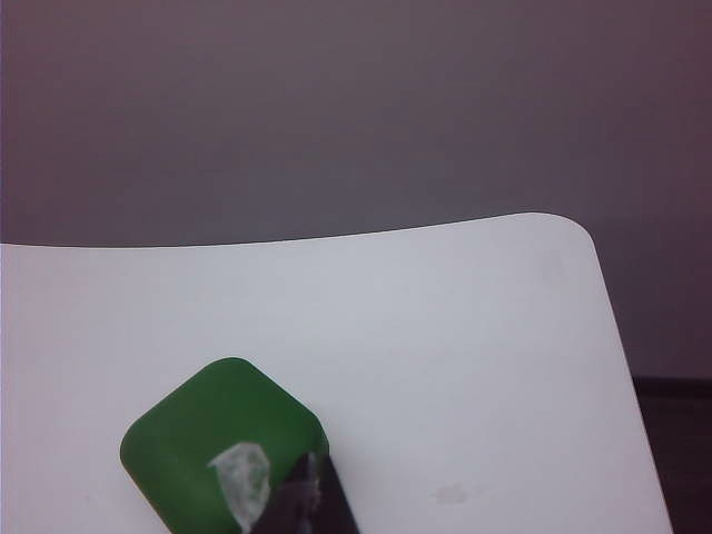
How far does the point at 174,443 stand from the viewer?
26.6 cm

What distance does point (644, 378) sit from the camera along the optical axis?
1071 millimetres

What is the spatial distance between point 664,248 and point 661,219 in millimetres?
62

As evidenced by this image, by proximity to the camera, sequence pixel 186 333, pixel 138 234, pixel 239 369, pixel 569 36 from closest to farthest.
pixel 239 369
pixel 186 333
pixel 569 36
pixel 138 234

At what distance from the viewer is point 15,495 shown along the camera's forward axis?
33.1cm

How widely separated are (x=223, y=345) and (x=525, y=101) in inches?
20.11

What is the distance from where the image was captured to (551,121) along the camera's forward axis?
2.261 feet

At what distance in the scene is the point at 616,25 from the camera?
1.952 ft

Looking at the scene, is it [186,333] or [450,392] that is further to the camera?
[186,333]

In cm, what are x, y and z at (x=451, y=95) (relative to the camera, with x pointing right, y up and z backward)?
(12.1, 23.1, -68.9)

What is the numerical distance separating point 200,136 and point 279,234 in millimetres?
218

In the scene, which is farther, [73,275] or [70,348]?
[73,275]

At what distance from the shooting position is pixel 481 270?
41.9 cm

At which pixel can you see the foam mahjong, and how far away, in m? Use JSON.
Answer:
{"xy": [206, 439], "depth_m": 0.264}

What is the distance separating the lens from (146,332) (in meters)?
0.44

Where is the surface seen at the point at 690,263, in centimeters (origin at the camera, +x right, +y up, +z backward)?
(52.3, 0.4, -81.1)

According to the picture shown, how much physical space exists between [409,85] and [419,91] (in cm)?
1.6

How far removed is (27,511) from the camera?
1.051 feet
